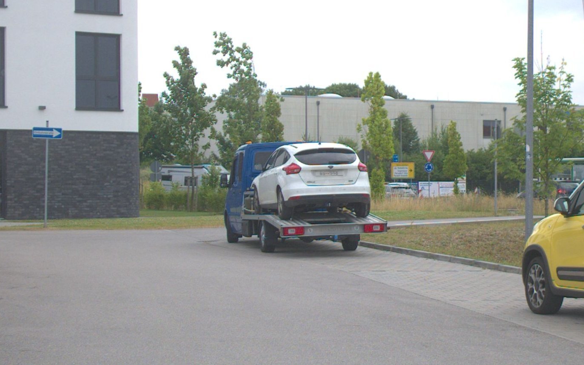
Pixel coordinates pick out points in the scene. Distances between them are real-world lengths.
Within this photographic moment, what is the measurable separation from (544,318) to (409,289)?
3998mm

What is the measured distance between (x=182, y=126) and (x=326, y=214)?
99.4 feet

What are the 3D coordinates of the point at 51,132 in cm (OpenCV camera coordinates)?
(-655, -134, 3990)

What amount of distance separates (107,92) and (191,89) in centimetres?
1010

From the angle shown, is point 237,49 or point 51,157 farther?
point 237,49

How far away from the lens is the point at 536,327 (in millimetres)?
14356

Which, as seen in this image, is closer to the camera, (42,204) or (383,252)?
(383,252)

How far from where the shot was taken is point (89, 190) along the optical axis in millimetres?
48249

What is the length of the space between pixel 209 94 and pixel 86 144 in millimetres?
11340

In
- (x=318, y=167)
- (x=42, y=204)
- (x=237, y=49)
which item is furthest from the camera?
(x=237, y=49)

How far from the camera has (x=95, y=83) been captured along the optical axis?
161 feet

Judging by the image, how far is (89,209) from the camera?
158 feet

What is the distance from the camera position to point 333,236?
27.6 meters

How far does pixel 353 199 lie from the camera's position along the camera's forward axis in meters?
27.8

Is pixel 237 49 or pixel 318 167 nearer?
pixel 318 167

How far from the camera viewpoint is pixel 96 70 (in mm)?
49051

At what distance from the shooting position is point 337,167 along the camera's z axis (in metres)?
27.7

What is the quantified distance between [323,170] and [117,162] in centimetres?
2203

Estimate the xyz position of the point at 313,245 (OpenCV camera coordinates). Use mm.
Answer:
(411, 1174, 27504)

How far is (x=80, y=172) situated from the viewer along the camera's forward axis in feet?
158

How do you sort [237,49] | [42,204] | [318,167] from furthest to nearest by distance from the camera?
1. [237,49]
2. [42,204]
3. [318,167]

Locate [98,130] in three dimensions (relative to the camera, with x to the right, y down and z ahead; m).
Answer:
(-6.40, -1.71, 48.47)

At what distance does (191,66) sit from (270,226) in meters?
29.7
